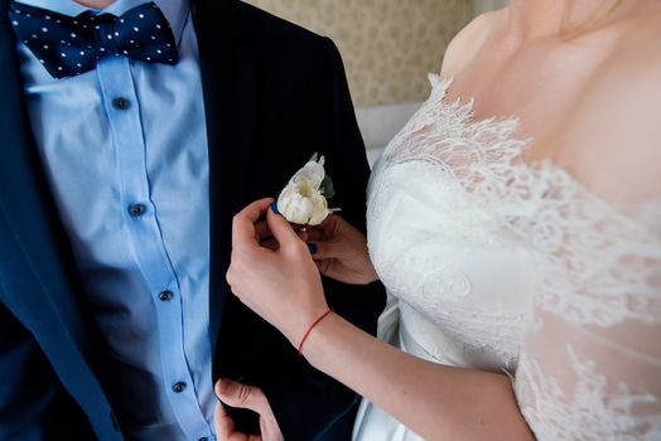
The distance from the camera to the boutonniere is 0.635 meters.
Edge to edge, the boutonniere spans 0.061 meters.
